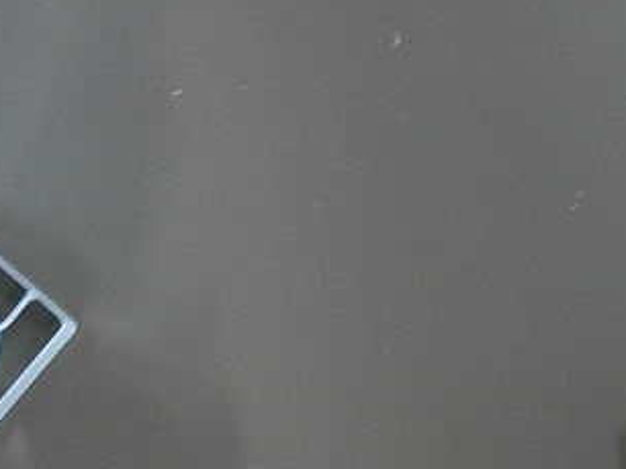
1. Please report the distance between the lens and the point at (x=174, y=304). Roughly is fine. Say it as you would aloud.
forty-seven centimetres
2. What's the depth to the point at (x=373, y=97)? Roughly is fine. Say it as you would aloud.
forty-nine centimetres
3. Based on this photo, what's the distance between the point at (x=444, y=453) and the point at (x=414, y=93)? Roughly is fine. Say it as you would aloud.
eighteen centimetres
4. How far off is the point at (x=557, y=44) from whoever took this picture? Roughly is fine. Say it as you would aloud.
forty-nine centimetres
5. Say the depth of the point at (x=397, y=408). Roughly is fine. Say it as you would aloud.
forty-four centimetres
